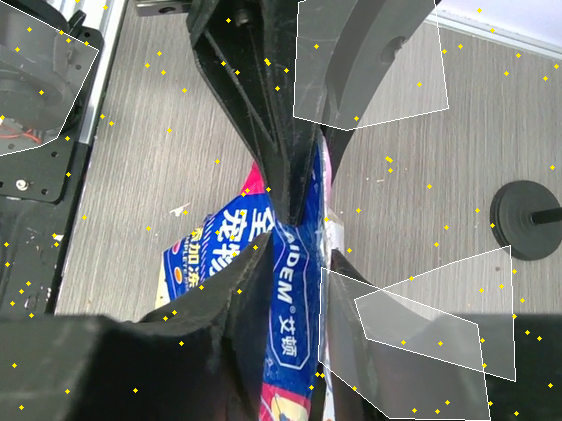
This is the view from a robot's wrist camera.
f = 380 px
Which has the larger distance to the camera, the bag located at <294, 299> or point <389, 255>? point <389, 255>
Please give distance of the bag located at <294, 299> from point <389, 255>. 33.5 centimetres
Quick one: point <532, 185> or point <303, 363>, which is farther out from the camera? point <532, 185>
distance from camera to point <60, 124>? 38.9 centimetres
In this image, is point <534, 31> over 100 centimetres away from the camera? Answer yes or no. no
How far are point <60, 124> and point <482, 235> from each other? 51.3 centimetres
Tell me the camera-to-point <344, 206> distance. 46.0 centimetres
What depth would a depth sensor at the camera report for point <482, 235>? 48.9 centimetres
